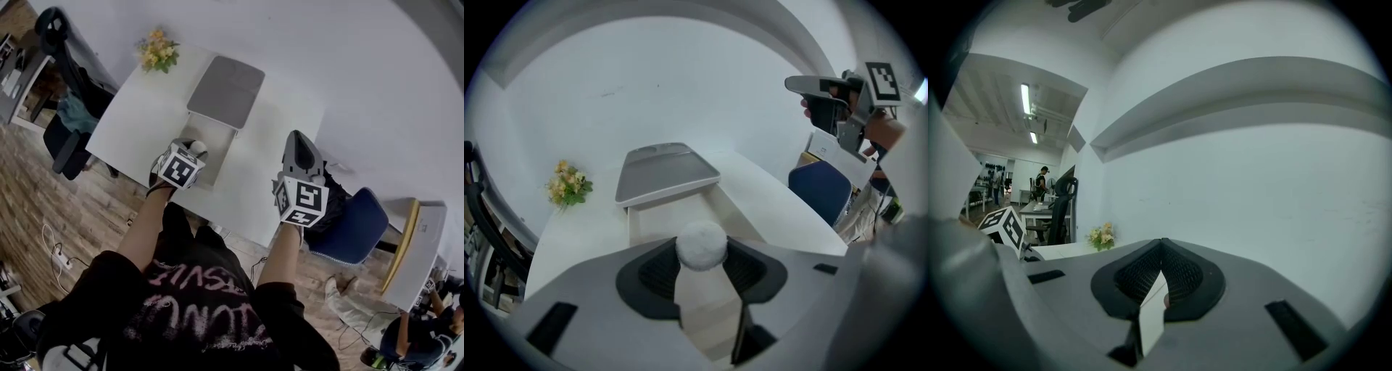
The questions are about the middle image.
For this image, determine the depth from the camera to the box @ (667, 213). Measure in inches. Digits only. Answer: 9.2
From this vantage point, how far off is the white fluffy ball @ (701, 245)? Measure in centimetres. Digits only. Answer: 8.1
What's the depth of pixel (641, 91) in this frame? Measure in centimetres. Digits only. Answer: 27.3
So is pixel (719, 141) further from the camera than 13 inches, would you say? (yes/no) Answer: yes
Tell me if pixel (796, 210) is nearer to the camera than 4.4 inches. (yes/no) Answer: no
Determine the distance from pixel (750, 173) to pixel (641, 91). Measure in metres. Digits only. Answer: 0.499
